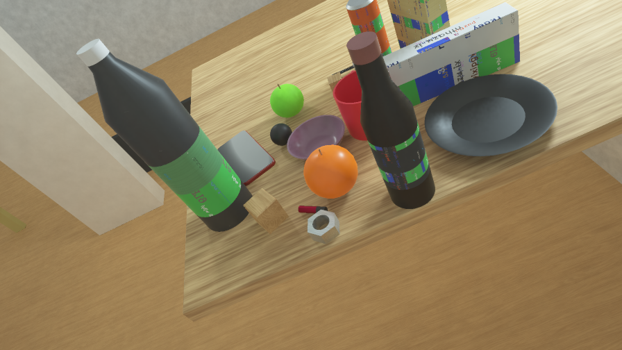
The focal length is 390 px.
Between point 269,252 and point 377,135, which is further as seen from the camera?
point 269,252

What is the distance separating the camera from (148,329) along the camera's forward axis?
1.68m

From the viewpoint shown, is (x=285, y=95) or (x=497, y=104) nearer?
(x=497, y=104)

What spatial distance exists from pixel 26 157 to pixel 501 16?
2.11 metres

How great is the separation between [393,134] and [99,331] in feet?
6.16

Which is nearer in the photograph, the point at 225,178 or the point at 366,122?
the point at 366,122

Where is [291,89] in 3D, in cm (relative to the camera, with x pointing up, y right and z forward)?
(15.6, -3.5, 72.5)

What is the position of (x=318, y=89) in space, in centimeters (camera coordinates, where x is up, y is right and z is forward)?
(17.2, 1.5, 79.2)

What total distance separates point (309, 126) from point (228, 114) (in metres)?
0.26

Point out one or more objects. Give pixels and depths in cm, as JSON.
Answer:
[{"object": "phone", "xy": [246, 157], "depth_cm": 71.7}, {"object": "bottle", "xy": [391, 126], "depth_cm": 41.6}, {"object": "bowl", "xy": [315, 135], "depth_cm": 68.5}, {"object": "nut", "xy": [320, 221], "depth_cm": 54.5}]

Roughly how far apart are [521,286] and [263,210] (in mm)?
1022

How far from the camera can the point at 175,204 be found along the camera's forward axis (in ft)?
7.25

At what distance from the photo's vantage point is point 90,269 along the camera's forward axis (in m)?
2.12

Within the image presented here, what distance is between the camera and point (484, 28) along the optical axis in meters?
0.57

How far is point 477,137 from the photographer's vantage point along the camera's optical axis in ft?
1.78

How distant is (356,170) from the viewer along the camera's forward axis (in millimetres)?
548

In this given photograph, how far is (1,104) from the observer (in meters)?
1.71

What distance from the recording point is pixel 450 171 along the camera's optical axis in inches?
20.76
